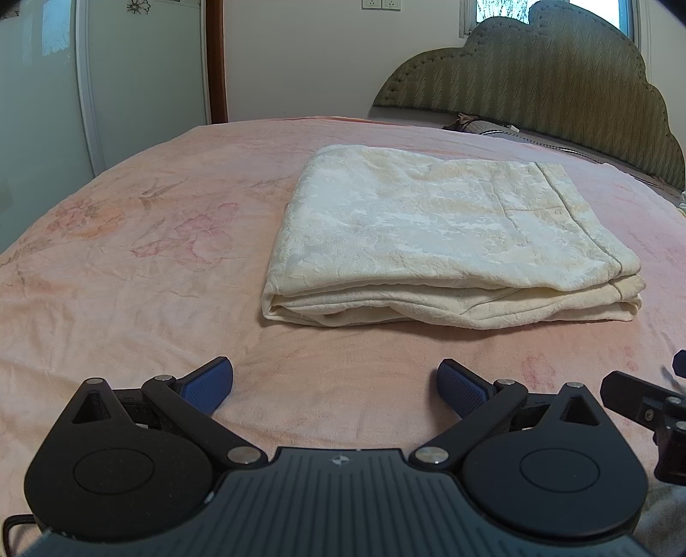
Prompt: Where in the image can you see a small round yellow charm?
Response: Small round yellow charm not visible

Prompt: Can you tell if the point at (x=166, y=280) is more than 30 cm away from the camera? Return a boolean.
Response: False

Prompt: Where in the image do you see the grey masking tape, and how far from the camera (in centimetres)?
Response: Not in frame

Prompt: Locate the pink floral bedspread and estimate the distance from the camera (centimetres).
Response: (x=128, y=279), 20.9 cm

